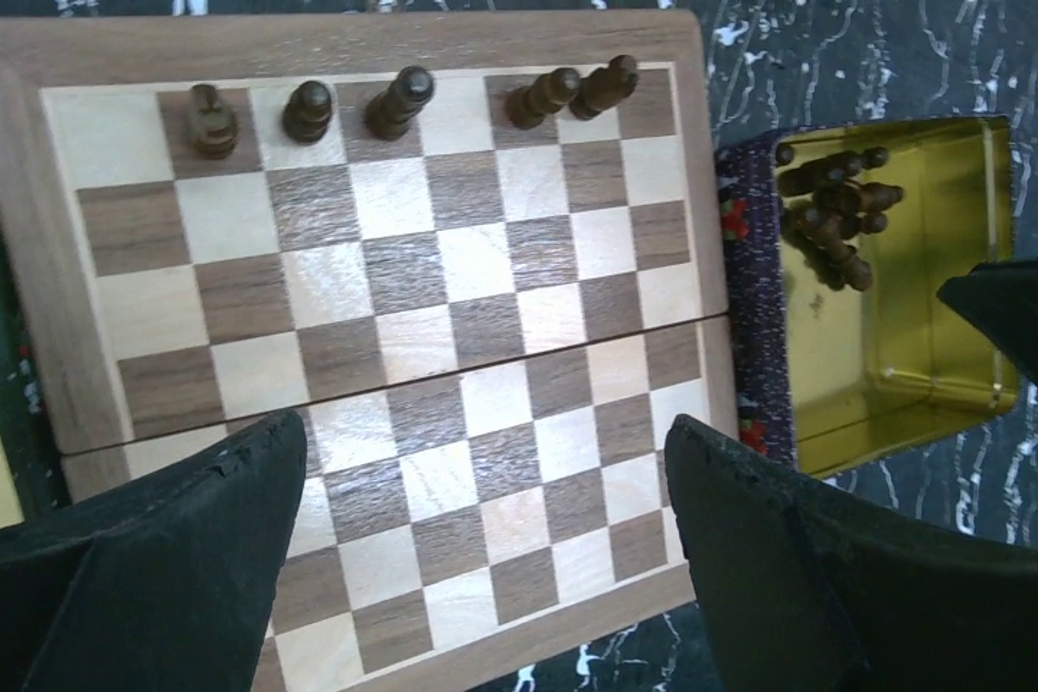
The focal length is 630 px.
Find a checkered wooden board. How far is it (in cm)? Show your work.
Pixel: (349, 265)
Edge pixels: (84, 266), (682, 162)
Size in pixels = sqrt((682 - 84)^2 + (266 - 162)^2) = 607 px
True size ≈ 24.9 cm
Depth = focal length * true size / size in pixels = 630 * 24.9 / 607 = 25.8 cm
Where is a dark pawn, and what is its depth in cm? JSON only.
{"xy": [537, 101], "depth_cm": 24.0}
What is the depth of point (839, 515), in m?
0.083
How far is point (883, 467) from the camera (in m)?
0.398
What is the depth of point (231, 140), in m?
0.203
